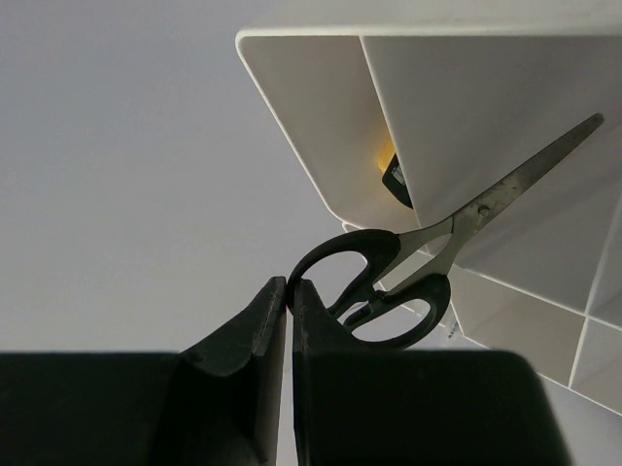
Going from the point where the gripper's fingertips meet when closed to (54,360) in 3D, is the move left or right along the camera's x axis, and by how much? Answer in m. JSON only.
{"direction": "left", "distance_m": 0.017}

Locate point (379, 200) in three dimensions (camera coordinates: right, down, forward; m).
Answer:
(0.033, -0.018, 0.175)

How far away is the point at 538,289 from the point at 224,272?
32.3 centimetres

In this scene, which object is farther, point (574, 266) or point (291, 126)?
point (291, 126)

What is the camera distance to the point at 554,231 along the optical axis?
13.2 cm

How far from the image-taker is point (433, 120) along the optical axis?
11.1 cm

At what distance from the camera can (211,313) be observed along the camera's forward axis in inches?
17.03

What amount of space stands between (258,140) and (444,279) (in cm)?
23.0

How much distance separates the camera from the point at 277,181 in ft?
1.189

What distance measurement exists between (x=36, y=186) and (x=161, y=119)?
101 millimetres

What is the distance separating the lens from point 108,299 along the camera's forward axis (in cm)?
35.8

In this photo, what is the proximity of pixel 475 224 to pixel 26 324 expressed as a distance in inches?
14.86

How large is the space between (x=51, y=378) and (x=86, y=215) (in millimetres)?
309

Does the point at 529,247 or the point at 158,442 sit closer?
the point at 158,442

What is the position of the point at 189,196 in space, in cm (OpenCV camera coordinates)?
(-10.3, -3.7, 33.1)

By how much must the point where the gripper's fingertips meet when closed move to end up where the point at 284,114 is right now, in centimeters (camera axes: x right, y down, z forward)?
(-0.3, -6.4, -0.6)

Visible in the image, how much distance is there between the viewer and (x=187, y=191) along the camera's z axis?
328 mm

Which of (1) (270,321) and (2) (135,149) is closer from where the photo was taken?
(1) (270,321)

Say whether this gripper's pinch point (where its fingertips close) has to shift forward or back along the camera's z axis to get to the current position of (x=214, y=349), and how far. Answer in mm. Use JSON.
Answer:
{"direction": "back", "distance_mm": 73}

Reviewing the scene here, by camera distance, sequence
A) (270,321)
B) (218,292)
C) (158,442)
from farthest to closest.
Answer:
(218,292) > (270,321) > (158,442)

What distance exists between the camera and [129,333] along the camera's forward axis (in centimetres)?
39.6

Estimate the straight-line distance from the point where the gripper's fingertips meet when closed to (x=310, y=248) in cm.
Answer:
29.0

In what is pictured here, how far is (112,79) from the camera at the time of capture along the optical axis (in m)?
0.252

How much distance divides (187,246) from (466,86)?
30.5 cm

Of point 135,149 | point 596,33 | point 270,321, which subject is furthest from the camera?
point 135,149

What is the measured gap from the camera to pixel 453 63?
0.101 meters

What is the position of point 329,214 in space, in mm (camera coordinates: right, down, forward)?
(25, -28, 419)
